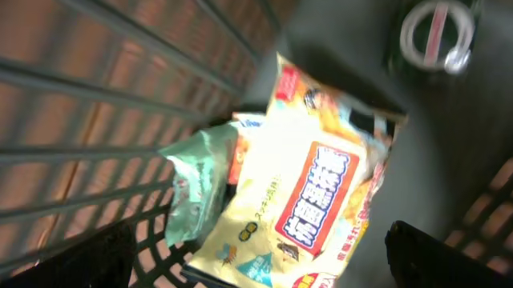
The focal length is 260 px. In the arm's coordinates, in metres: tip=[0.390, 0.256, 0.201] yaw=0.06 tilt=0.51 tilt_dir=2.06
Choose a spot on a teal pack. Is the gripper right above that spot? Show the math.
Teal pack: at (200, 155)
Spot straight below the gripper: (292, 185)
Gap right in the image ≈ -0.072 m
Gap up in the image ≈ 0.025 m
Image right, in the arm's axes = (cos(yaw), sin(yaw)) = (cos(0.06), sin(0.06)) = (0.998, 0.060)
Image up, in the arm's axes = (-sin(yaw), cos(yaw)) = (-0.060, 0.998)
Move = gap right × image right + gap up × image up = -0.072 × (0.998, 0.060) + 0.025 × (-0.060, 0.998) = (-0.073, 0.021) m
New position = tip + move = (0.390, 0.256) + (-0.073, 0.021) = (0.317, 0.277) m
Length of the move = √((-0.073)² + 0.021²) = 0.076 m
Lined up (within 0.02 m)? 0.076 ≥ 0.02, so no
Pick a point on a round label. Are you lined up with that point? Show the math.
Round label: at (447, 59)
Spot straight below the gripper: (292, 185)
Gap right in the image ≈ 0.126 m
Gap up in the image ≈ 0.107 m
Image right, in the arm's axes = (cos(yaw), sin(yaw)) = (cos(0.06), sin(0.06)) = (0.998, 0.060)
Image up, in the arm's axes = (-sin(yaw), cos(yaw)) = (-0.060, 0.998)
Move = gap right × image right + gap up × image up = 0.126 × (0.998, 0.060) + 0.107 × (-0.060, 0.998) = (0.119, 0.114) m
New position = tip + move = (0.390, 0.256) + (0.119, 0.114) = (0.509, 0.370) m
Length of the move = √(0.119² + 0.114²) = 0.165 m
Lined up (within 0.02 m)? 0.165 ≥ 0.02, so no
